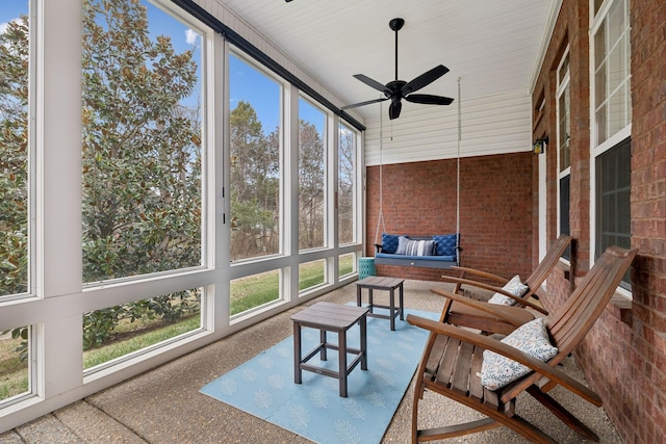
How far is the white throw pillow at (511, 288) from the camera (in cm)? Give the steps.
Opposite edges: (488, 303), (519, 275)
Real size ≈ 38.3 cm
Apparent size = √((519 - 488)² + (303 - 275)²) = 42 px
Focal length ≈ 300 px
Distance from the camera = focal length × real size / apparent size = 300 × 38.3 / 42 = 273.6 cm
